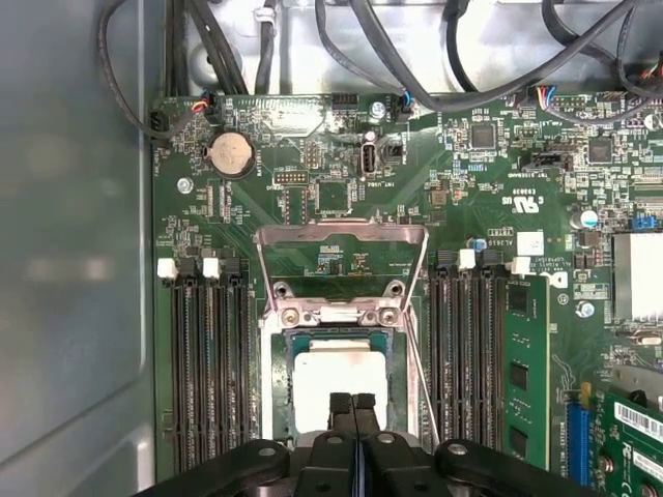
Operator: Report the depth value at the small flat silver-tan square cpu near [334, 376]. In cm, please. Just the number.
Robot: 18.9
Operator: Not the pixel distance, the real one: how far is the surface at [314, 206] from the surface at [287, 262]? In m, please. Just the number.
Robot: 0.030
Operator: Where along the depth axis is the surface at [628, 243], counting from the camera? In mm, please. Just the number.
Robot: 189
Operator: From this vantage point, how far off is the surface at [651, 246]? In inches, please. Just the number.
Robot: 7.5
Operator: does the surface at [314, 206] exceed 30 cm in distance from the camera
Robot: No.
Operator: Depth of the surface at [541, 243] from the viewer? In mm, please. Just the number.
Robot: 200
